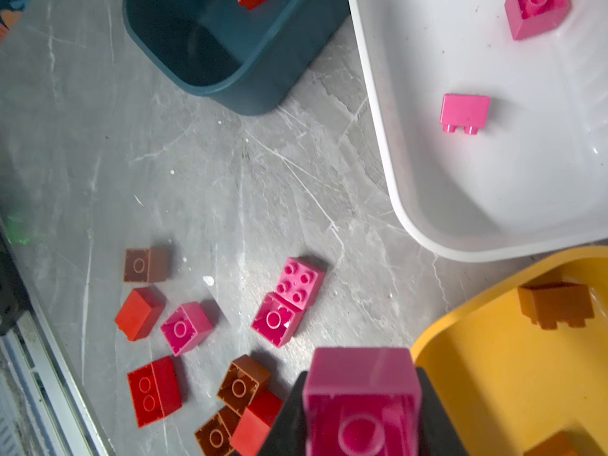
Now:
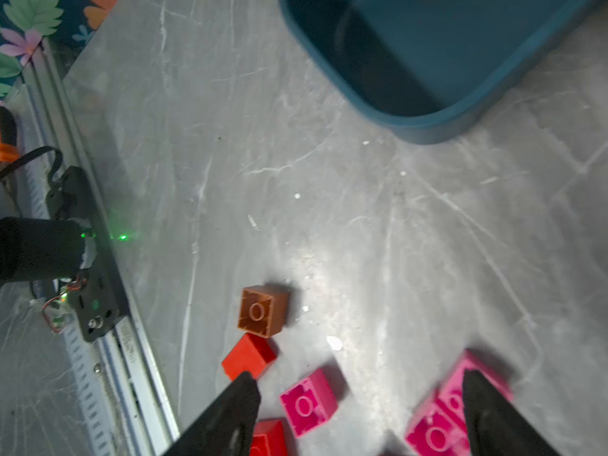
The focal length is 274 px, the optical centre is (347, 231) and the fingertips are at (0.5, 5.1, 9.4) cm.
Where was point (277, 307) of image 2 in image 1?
[156, 258]
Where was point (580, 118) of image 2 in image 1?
[349, 85]
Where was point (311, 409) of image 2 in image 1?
[185, 330]
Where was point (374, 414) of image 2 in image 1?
[241, 327]
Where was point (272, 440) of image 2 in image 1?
[158, 368]
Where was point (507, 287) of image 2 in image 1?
[319, 206]
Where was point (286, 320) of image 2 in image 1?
[170, 272]
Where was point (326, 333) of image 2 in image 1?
[202, 274]
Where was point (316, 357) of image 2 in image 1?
[196, 296]
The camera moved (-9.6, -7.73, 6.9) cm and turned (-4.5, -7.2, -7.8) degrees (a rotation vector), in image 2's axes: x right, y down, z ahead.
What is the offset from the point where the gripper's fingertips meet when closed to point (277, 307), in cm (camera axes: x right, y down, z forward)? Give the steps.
Match in image 1: (156, 258)
Lens distortion: small
Without the rotation = (156, 258) rotated by (4.5, 7.2, 7.8) degrees = (203, 213)
Disparity in y = 213 - 307 = -94 px
Pixels from centre = 213 - 231 = -18 px
Depth = (focal length * move down - pixels from centre * move ahead) / disparity = (274 * (-7.73) - (-18) * 6.9) / (-94) = (-2118.02 - (-124.2)) / (-94) = -1993.82 / (-94) = 21.2 cm
Right of the camera ~ -5.5 cm
Down from the camera ~ 5.5 cm
From the fingertips = (right, down, depth) - fingertips = (-5.5, 5.5, 21.2) - (0.5, 5.1, 9.4) = (-6.0, 0.4, 11.8) cm
If I closed now, would that point be between the fingertips? no
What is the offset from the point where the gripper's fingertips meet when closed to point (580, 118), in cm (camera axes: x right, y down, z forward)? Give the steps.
Match in image 1: (349, 85)
Lens distortion: small
Without the rotation = (349, 85) rotated by (4.5, 7.2, 7.8) degrees = (407, 58)
Disparity in x = 407 - 580 = -173 px
Pixels from centre = 407 - 347 = 60 px
Depth = (focal length * move right - pixels from centre * move ahead) / disparity = (274 * (-9.6) - 60 * 6.9) / (-173) = (-2630.4 - 414) / (-173) = -3044.4 / (-173) = 17.6 cm
Right of the camera ~ 14.9 cm
Down from the camera ~ -6.7 cm
From the fingertips = (right, down, depth) - fingertips = (14.9, -6.7, 17.6) - (0.5, 5.1, 9.4) = (14.4, -11.8, 8.2) cm
If I closed now, would that point be between the fingertips? no
